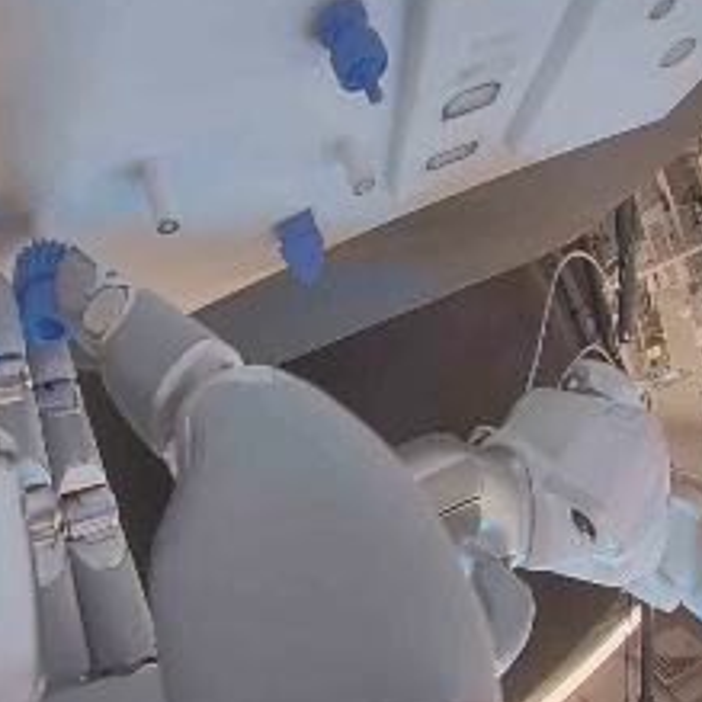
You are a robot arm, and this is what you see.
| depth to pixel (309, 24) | 101 millimetres |
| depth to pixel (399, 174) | 193 millimetres |
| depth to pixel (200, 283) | 230 millimetres |
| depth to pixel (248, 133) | 131 millimetres |
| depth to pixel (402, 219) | 274 millimetres |
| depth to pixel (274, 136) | 140 millimetres |
